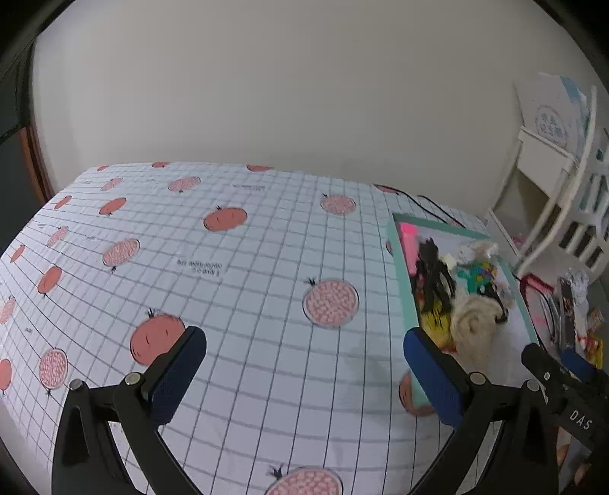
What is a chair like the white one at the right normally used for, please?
It is normally used for sitting on.
Tell me the distance between the camera and the spot at (236,274). A rough figure will do. Reply in plain English.
11 inches.
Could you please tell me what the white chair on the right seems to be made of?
It seems to be made of white plastic or painted wood.
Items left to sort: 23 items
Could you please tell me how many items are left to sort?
There are 23 items left to sort.
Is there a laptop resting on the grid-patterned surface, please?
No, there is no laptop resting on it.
